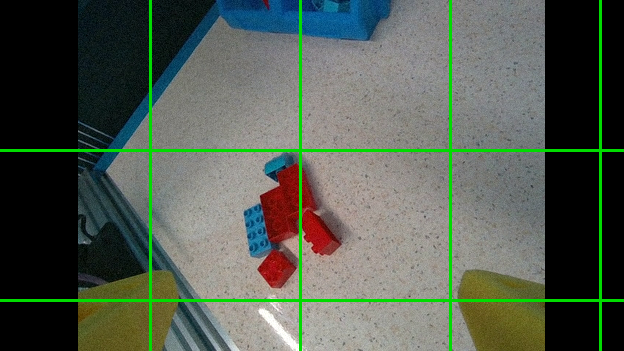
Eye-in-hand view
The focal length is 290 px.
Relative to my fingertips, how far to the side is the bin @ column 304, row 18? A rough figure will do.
Left by 15 millimeters

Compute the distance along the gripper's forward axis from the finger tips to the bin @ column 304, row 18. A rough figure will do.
~413 millimeters

